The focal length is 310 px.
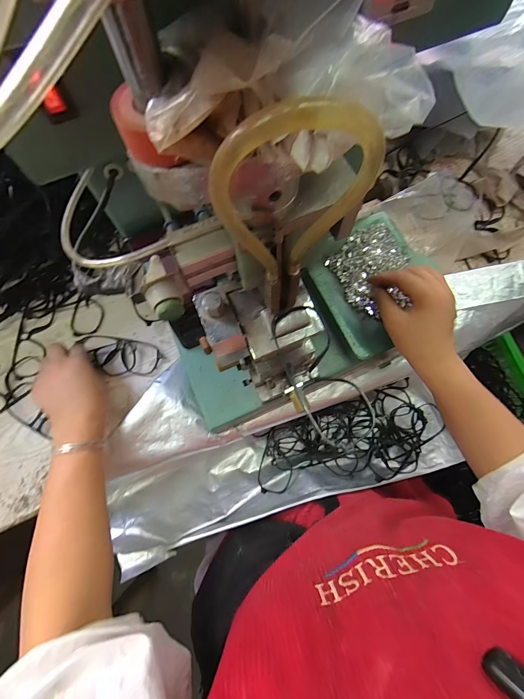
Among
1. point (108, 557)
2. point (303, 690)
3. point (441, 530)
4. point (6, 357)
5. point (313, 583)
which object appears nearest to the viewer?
point (303, 690)

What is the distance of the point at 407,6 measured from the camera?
16.9 cm

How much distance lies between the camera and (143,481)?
50.6cm

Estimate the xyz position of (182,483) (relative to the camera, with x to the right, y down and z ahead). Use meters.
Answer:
(-0.129, 0.217, 0.501)

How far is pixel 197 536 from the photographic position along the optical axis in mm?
424

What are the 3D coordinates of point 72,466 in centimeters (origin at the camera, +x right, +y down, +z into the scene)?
(-20.9, 12.9, 34.1)

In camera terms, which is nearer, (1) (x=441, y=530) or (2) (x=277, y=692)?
(2) (x=277, y=692)

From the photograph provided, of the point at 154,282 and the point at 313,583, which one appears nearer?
the point at 154,282

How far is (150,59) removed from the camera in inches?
4.26

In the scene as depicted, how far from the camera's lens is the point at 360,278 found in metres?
0.434

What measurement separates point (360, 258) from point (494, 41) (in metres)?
0.271

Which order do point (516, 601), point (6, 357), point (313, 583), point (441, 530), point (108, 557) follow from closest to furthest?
1. point (516, 601)
2. point (313, 583)
3. point (441, 530)
4. point (108, 557)
5. point (6, 357)

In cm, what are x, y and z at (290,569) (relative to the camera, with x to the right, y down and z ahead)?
(2.6, 20.3, 28.6)

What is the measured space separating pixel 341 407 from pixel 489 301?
27.0 centimetres

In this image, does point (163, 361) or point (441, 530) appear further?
point (163, 361)

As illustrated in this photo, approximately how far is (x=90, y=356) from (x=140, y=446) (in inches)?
6.22

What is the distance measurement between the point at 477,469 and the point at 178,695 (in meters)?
0.366

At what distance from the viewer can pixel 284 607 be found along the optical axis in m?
0.238

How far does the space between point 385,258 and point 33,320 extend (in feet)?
1.812

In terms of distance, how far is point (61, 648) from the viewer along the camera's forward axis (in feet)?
0.788

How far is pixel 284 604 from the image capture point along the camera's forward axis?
9.49 inches

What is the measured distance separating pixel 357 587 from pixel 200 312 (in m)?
0.259

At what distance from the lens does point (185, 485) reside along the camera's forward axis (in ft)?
1.633
